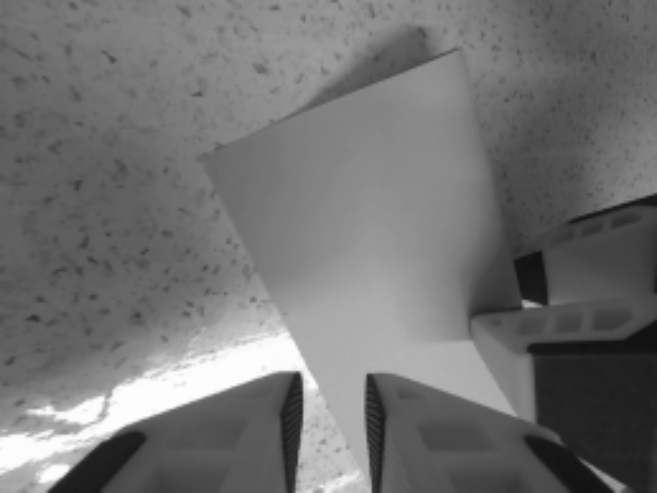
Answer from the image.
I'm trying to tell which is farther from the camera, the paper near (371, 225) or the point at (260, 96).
the paper near (371, 225)
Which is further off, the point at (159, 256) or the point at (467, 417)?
the point at (159, 256)
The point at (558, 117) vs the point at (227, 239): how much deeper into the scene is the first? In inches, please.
2.7 inches
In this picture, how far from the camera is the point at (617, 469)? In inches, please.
4.7 inches
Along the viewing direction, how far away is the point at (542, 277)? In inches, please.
6.8 inches
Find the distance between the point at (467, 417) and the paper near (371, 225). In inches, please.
3.2 inches
